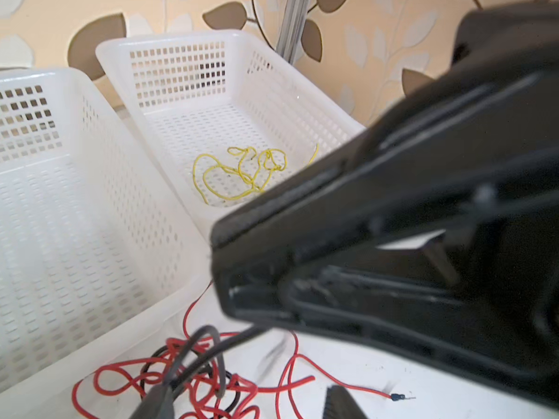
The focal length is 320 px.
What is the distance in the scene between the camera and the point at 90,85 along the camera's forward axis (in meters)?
0.364

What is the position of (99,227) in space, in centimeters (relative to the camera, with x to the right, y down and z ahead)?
(-21.7, 2.1, 35.6)

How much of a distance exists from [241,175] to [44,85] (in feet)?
0.876

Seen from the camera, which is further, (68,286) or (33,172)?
(33,172)

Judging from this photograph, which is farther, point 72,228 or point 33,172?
point 33,172

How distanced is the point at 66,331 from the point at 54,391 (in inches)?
5.02

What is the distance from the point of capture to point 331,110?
1.476 feet

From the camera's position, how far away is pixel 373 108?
705 millimetres

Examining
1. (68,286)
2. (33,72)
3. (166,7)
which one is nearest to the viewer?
(68,286)

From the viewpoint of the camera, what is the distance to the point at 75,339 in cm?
27.5

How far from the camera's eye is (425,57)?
60.3cm

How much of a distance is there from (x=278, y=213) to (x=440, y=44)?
2.114ft

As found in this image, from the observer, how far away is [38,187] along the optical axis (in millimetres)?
368

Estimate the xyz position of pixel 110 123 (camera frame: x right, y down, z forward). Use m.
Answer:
(-0.185, -0.087, 0.329)

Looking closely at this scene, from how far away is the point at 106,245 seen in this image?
13.58 inches

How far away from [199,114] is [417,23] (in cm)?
41.1

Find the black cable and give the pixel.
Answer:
[214,353]

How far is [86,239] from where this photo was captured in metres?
0.343
